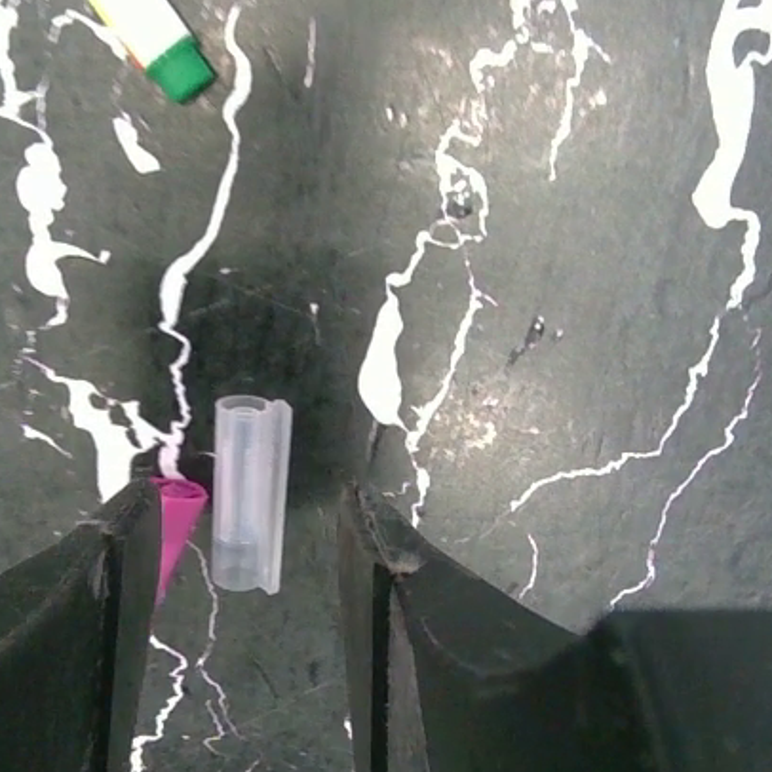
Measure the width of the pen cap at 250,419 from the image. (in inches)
Roughly 0.6 in.
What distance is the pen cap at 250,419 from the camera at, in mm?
Looks like 168 mm.
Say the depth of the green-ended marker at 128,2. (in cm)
Around 13.8 cm.
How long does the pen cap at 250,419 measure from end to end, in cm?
Around 4.2 cm long.
